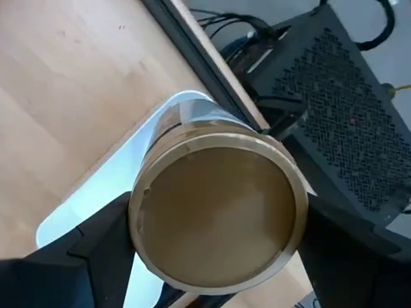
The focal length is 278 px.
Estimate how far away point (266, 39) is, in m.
0.736
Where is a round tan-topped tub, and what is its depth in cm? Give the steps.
Pixel: (215, 210)
Edges: (137, 173), (302, 234)
Size in the image = √((302 − 137)² + (234 − 173)²) = 176 px
True size ≈ 5.7 cm
Distance from the camera = focal length × true size / size in the image = 278 × 5.7 / 176 = 9.0 cm
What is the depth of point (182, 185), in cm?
8.6
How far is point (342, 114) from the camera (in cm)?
65.2
